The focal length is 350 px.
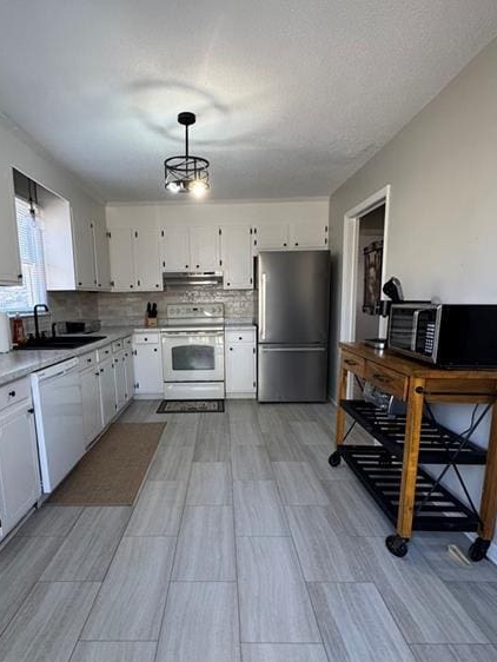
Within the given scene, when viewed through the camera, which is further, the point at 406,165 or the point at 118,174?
the point at 118,174

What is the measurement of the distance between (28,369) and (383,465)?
2293mm

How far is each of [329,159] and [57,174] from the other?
7.82ft

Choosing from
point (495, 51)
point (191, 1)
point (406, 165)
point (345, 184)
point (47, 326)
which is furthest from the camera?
point (345, 184)

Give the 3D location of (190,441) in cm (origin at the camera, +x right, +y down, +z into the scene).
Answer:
(-54, 100, 306)

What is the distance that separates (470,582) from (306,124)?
9.21 feet

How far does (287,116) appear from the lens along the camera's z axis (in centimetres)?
249

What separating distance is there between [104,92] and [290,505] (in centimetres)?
264

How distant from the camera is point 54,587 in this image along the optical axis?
141 cm

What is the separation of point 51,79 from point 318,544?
2819mm

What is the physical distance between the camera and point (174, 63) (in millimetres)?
1853

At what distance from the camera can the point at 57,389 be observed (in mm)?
2192

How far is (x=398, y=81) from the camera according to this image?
219cm

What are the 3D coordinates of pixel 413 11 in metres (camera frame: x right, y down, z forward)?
(0.68, -1.32, 1.67)

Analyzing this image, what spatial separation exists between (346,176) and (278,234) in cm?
101

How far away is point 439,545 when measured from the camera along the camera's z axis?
5.97ft

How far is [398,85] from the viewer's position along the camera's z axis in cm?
223

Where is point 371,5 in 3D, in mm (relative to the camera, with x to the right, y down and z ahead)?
(485, -1314, 1613)

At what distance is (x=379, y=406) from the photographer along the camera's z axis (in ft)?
7.98

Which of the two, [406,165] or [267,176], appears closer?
[406,165]

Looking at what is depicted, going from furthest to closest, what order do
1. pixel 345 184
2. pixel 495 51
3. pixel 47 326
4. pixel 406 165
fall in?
pixel 345 184, pixel 47 326, pixel 406 165, pixel 495 51

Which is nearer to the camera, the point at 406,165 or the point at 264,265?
the point at 406,165

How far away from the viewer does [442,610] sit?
1.42 metres
